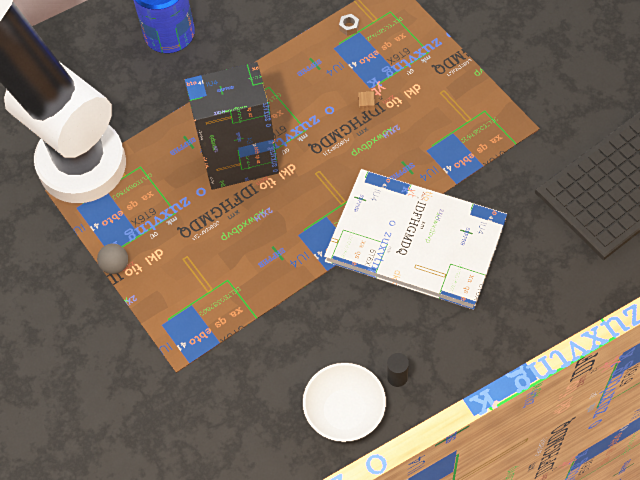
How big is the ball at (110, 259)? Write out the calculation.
Actual span ≈ 3.8 cm
Endpoints: (97, 259), (127, 259)
Span in pixels = 127 - 97 = 30 px
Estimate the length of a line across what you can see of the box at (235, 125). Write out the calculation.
Actual span ≈ 9.3 cm
Endpoints: (198, 134), (270, 117)
Span in pixels = sqrt((270 - 198)^2 + (134 - 117)^2) = 74 px
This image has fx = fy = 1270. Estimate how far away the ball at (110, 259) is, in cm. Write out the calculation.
Depth = focal length * actual span / span in pixels = 1270 * 3.8 / 30 = 160.9 cm
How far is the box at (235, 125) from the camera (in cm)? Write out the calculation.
Depth = focal length * actual span / span in pixels = 1270 * 9.3 / 74 = 159.6 cm
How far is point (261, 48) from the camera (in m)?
1.822
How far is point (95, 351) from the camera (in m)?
1.618
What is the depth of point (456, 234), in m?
1.651
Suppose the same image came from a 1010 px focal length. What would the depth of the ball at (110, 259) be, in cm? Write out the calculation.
Depth = focal length * actual span / span in pixels = 1010 * 3.8 / 30 = 127.9 cm
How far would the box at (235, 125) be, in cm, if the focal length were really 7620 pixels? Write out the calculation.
Depth = focal length * actual span / span in pixels = 7620 * 9.3 / 74 = 957.6 cm
